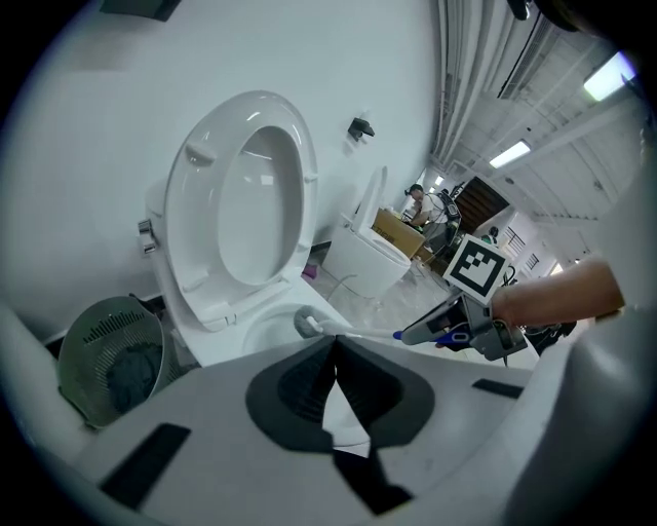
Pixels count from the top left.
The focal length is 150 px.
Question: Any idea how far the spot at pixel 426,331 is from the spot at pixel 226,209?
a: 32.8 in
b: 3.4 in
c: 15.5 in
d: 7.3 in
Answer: c

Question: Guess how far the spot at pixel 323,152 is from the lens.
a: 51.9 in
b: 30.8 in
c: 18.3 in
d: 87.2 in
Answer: b

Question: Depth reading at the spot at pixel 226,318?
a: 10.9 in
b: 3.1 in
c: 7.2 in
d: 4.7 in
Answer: a

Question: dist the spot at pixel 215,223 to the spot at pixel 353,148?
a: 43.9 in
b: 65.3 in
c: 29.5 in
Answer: a

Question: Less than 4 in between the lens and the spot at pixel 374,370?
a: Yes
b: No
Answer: a

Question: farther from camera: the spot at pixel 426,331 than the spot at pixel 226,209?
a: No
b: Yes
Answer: a

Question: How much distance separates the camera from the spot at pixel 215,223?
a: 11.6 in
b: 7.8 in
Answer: b

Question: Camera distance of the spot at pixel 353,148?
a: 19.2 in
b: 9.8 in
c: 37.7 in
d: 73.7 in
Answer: c

